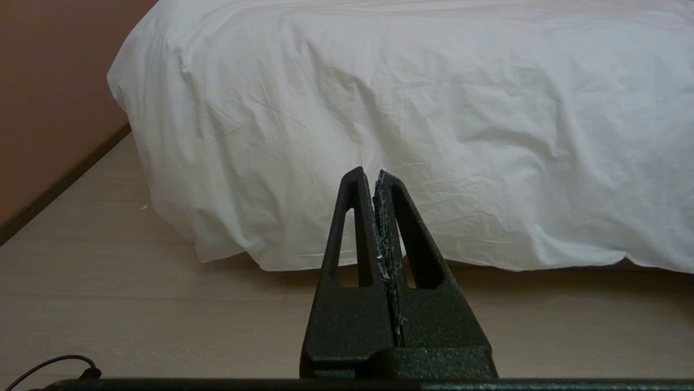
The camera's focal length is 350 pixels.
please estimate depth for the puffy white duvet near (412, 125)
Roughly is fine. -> About 59 centimetres
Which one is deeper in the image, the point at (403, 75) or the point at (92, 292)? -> The point at (92, 292)
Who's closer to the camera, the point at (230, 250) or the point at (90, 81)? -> The point at (230, 250)
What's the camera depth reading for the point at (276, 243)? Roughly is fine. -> About 70 centimetres
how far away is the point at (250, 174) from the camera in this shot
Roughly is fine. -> About 65 centimetres
